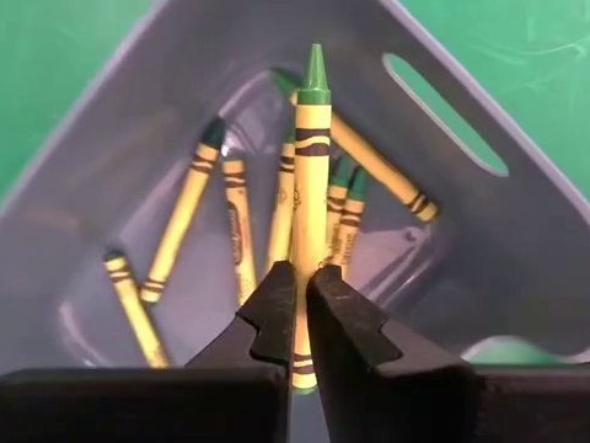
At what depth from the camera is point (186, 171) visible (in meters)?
0.172

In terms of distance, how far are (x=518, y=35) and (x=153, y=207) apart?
16.7cm

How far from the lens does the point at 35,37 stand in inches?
6.50

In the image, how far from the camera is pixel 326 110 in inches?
3.69

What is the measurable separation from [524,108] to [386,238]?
0.253ft

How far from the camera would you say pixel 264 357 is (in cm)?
6.1

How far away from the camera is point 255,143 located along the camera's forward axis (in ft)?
0.557

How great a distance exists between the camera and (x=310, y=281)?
3.85 inches

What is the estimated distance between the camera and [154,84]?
118mm

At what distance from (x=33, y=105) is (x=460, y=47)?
0.185m

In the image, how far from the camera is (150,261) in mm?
183

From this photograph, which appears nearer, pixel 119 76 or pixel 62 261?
pixel 119 76

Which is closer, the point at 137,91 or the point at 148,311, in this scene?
the point at 137,91

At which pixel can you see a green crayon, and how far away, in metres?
(307, 196), 0.097 metres

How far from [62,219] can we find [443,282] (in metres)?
0.152

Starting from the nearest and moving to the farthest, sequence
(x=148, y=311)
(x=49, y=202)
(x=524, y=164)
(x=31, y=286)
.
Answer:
(x=524, y=164) < (x=49, y=202) < (x=31, y=286) < (x=148, y=311)

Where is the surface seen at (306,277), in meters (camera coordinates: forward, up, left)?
(0.101, -0.014, -0.003)

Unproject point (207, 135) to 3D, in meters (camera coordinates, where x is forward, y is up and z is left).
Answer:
(0.164, 0.035, 0.037)
